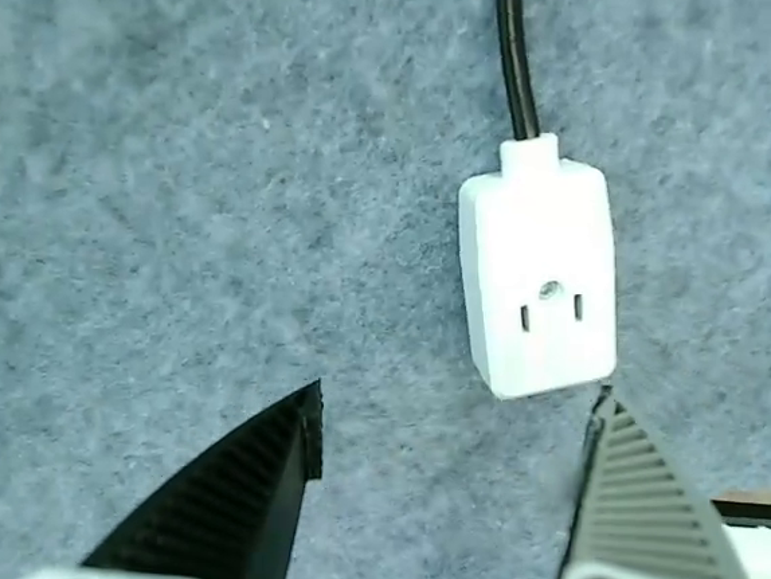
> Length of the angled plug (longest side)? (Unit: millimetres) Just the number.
58
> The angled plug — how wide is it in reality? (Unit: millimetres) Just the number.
32
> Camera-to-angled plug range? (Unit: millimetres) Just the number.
126
